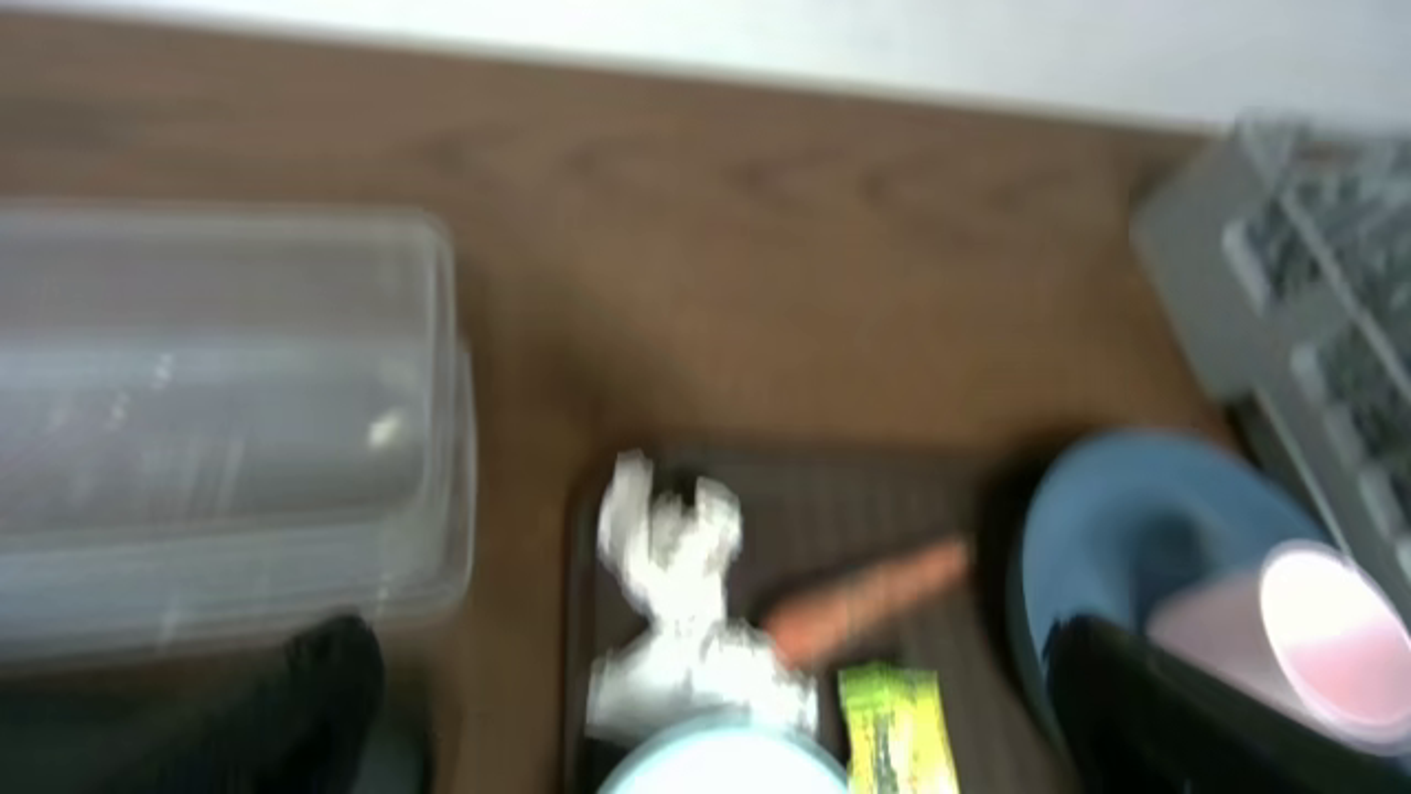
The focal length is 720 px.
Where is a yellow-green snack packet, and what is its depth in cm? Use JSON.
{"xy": [905, 764], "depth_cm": 31.5}
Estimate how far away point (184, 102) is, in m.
0.421
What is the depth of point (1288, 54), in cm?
57.5
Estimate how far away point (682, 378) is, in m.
0.402
